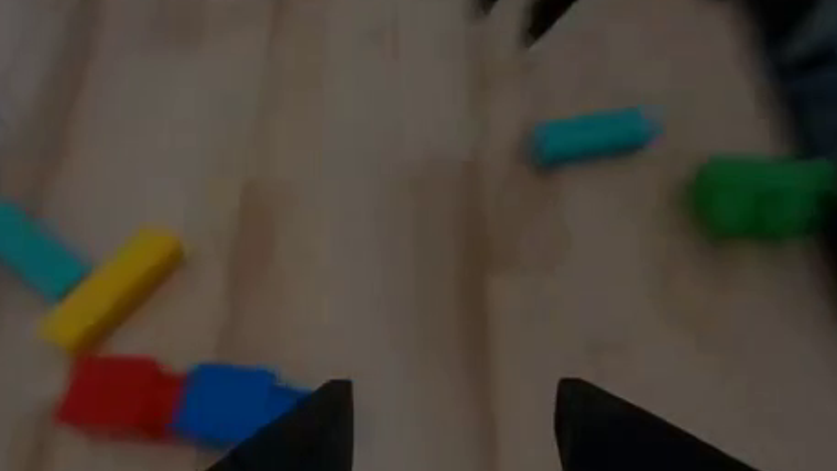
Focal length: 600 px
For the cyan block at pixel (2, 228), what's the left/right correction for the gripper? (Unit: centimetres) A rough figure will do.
22 centimetres to the left

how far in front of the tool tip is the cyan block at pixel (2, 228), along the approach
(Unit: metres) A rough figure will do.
0.21 metres

